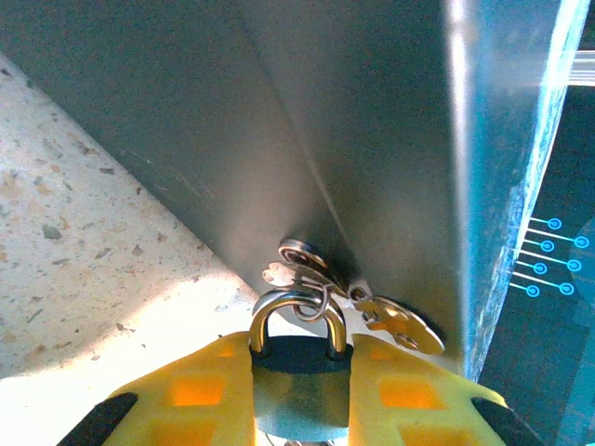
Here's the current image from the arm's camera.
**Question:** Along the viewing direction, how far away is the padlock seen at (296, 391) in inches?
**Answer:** Its depth is about 2.5 inches.

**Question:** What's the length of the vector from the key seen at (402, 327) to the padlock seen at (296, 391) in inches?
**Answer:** Somewhere around 1.2 inches.

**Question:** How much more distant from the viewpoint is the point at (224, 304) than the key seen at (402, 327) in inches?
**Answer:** Around 1.8 inches deeper.

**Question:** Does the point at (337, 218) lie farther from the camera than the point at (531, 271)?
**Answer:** No

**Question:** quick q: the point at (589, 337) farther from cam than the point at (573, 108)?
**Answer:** No

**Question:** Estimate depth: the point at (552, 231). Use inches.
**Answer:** 22.0 inches, roughly.

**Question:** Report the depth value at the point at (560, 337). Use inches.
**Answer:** I'd say 20.6 inches.

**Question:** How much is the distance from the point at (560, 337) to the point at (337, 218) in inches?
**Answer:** Looks like 24.3 inches.

